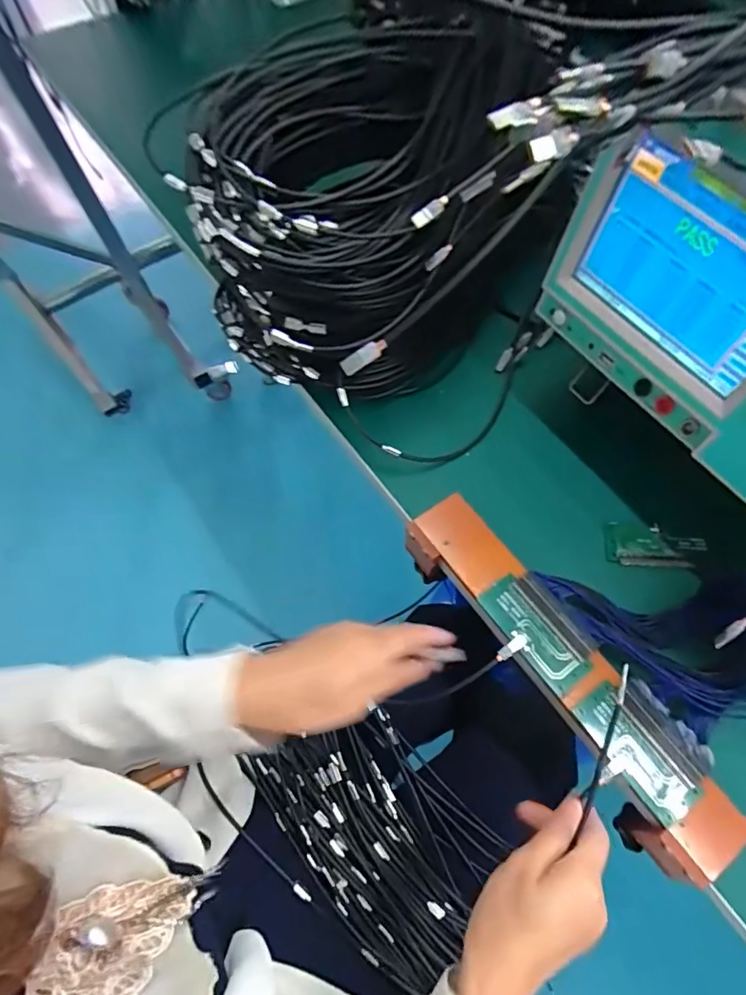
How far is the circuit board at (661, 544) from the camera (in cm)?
42.9
